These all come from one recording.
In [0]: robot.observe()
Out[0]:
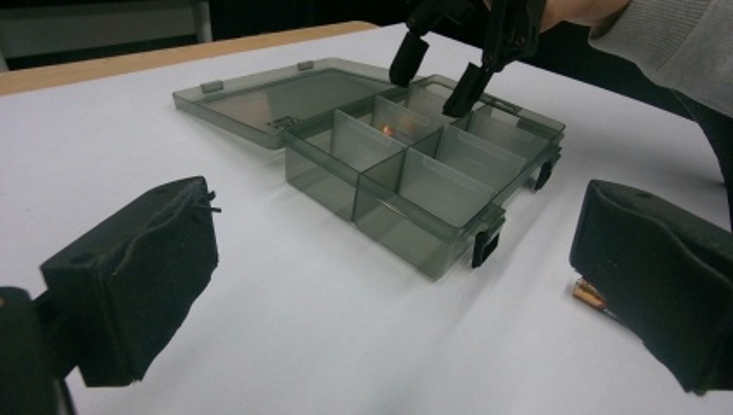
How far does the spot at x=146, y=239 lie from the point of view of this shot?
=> approx. 6.4 cm
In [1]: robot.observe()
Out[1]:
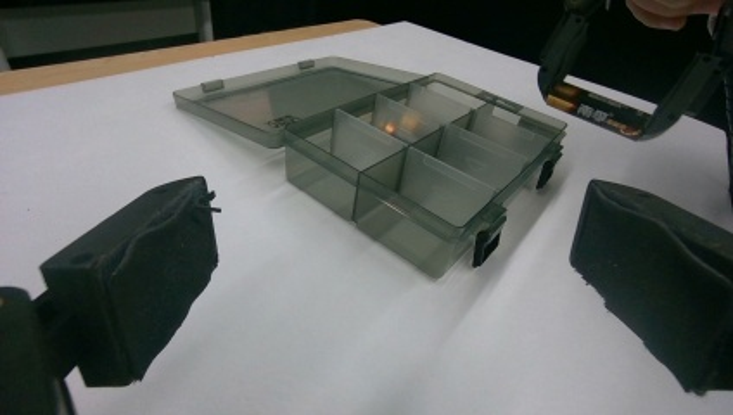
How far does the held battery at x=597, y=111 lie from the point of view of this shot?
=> approx. 19.2 cm
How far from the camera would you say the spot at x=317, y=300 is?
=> approx. 19.0 cm
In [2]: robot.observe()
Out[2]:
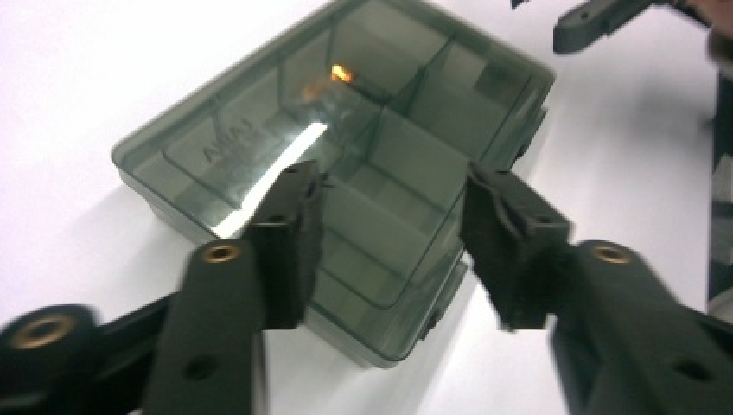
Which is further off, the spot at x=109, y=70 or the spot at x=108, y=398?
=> the spot at x=109, y=70
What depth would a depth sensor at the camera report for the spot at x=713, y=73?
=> approx. 37.1 cm
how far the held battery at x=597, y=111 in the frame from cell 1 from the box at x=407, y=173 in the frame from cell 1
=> approx. 11.2 cm
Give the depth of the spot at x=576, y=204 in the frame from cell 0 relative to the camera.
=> approx. 30.1 cm
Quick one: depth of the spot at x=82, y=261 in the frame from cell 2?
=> approx. 16.3 cm
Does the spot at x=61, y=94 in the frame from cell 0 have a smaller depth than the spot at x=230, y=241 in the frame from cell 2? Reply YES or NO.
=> NO
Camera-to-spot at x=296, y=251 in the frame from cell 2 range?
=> approx. 8.3 cm
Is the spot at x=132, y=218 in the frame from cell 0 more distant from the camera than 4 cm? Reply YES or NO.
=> YES
